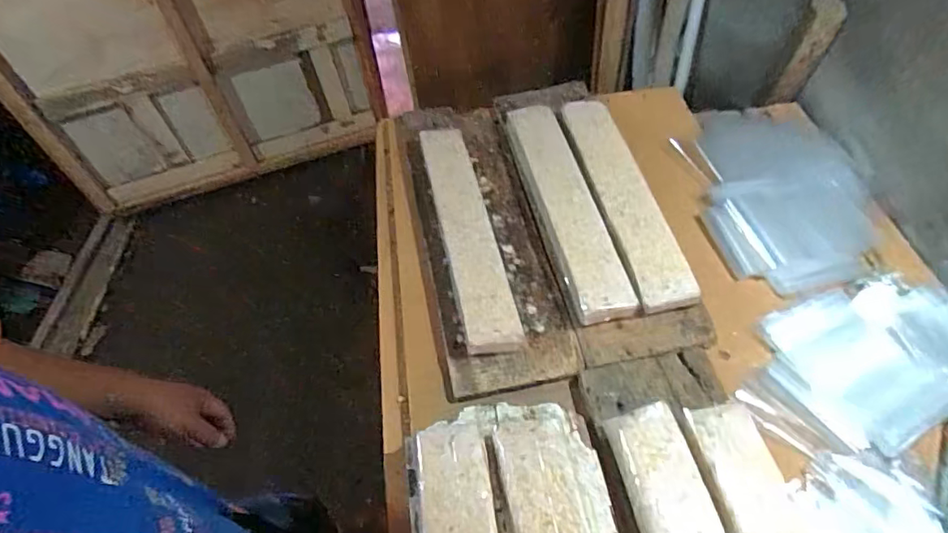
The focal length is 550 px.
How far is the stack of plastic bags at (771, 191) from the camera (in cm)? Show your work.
Edges: (669, 140), (871, 270)
Physical span: about 35.5 cm
Span in the image = sqrt((871 - 669)^2 + (270 - 140)^2) = 240 px
Distance from the camera = focal length * physical span / span in the image = 550 * 35.5 / 240 = 81.4 cm
